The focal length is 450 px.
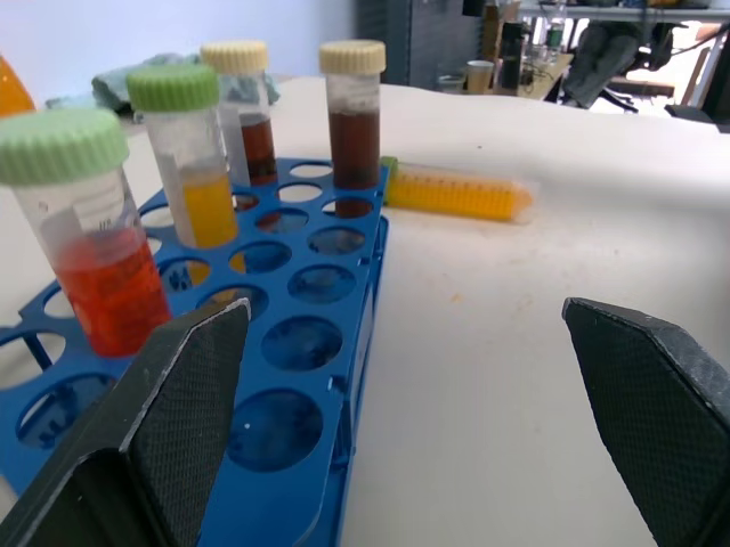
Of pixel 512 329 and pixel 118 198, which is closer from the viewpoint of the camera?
pixel 118 198

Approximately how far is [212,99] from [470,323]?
0.520 feet

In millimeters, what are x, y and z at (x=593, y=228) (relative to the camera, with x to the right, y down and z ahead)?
(159, -33, 313)

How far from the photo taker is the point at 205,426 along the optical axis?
0.07m

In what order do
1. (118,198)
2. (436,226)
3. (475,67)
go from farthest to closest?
(475,67), (436,226), (118,198)

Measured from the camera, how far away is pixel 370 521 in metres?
0.15

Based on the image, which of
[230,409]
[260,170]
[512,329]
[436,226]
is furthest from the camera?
[436,226]

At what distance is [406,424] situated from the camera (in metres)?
0.18

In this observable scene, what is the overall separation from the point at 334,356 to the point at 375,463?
0.147 ft

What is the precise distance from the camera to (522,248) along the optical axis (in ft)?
0.96

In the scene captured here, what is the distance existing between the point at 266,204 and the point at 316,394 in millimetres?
141

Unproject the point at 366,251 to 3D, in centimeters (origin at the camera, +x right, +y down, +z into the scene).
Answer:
(0.1, -1.1, 20.9)

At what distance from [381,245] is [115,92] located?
0.43 m

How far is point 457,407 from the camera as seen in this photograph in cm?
18.8

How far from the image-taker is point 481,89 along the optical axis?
1.11 m

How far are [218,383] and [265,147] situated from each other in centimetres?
21.0

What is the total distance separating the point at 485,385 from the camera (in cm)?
19.8

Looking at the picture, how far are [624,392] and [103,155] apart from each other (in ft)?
0.44

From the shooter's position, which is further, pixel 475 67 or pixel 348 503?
pixel 475 67

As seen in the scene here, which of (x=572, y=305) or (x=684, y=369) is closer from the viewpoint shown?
(x=684, y=369)

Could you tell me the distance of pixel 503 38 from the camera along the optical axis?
1.05 m

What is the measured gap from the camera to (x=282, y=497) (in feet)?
0.37

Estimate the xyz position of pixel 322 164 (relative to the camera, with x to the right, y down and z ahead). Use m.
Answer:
(-0.029, -0.075, 0.305)
